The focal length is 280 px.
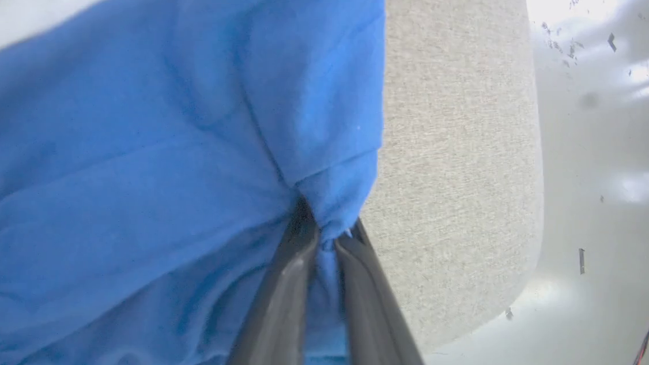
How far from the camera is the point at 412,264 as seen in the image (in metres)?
0.177

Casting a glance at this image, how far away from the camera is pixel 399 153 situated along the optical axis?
0.166 meters

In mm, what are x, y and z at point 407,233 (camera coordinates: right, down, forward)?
(50, 31, 174)

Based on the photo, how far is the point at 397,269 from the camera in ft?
0.562

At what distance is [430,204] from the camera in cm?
18.0

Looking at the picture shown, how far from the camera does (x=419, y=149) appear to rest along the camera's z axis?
17.2 cm

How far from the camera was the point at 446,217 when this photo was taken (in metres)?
0.185

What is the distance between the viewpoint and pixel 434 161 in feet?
0.584

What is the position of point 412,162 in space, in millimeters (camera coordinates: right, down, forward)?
(52, -12, 171)

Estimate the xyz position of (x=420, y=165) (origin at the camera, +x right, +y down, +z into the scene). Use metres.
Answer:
(0.058, -0.010, 0.174)

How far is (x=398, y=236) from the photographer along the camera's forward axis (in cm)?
17.1

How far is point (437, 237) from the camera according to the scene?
0.184 metres
